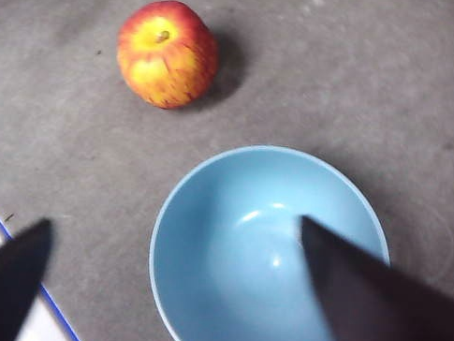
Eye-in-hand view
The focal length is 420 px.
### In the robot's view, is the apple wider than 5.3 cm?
yes

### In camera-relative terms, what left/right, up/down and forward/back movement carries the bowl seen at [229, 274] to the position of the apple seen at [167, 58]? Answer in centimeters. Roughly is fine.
left 4 cm / up 14 cm / forward 1 cm

